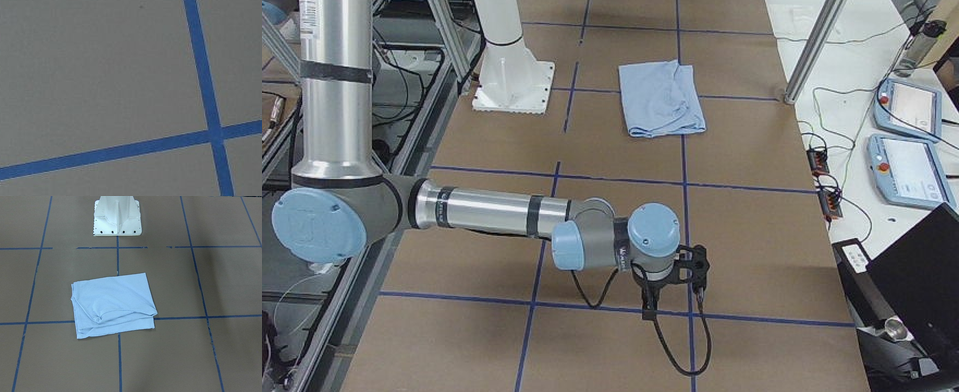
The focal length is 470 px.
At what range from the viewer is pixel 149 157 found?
37.1 cm

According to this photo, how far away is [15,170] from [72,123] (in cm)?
6.0

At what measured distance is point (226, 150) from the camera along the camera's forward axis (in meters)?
0.365

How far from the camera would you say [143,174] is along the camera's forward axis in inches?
14.52

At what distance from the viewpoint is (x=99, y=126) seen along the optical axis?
379mm

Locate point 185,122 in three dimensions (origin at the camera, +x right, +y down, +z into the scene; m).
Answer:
(0.043, 0.020, 0.372)

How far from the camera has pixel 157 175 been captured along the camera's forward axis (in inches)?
14.47

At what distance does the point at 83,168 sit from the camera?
37.5 centimetres

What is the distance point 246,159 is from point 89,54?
0.151 m

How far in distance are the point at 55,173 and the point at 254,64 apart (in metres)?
0.181

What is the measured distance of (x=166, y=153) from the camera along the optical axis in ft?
1.212

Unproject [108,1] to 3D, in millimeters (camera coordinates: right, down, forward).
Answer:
(-18, -79, 396)

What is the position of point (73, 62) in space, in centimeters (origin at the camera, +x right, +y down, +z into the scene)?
(-4.7, -2.9, 39.0)

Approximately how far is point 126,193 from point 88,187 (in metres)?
0.031

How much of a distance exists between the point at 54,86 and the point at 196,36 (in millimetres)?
122

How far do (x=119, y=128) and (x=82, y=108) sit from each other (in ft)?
0.115

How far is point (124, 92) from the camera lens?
381 mm

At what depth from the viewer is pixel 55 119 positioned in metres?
0.384
